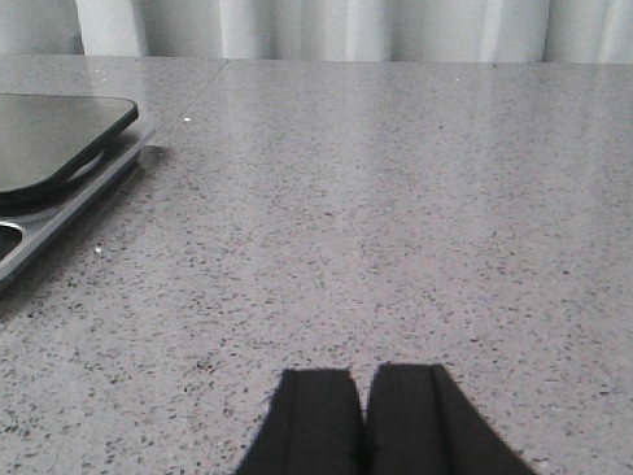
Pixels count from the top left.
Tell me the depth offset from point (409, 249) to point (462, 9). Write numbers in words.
three hundred forty-eight millimetres
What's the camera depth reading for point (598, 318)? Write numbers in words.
two hundred sixty-three millimetres
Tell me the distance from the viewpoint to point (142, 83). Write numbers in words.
five hundred ninety-two millimetres
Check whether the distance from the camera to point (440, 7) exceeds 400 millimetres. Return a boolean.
true
